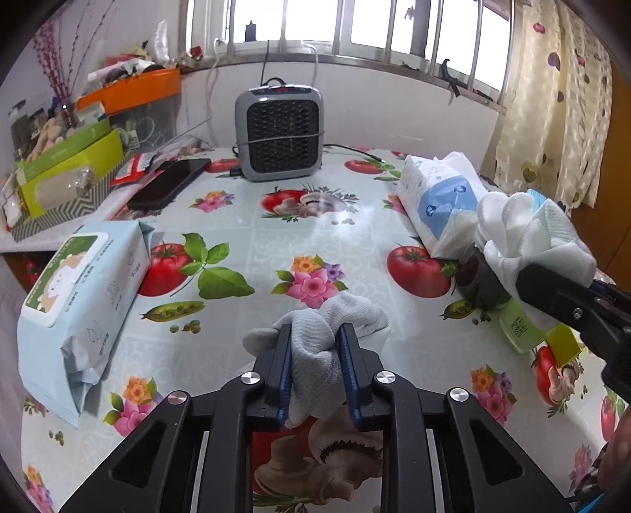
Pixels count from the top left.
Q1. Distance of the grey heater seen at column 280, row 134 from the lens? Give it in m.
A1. about 0.274 m

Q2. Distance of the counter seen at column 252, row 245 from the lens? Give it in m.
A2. about 0.221 m

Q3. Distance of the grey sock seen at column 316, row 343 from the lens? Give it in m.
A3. about 0.108 m

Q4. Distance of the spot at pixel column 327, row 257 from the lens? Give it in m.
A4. about 0.215 m

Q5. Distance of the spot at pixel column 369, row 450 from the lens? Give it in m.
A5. about 0.107 m

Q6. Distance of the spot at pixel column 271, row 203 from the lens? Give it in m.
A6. about 0.275 m

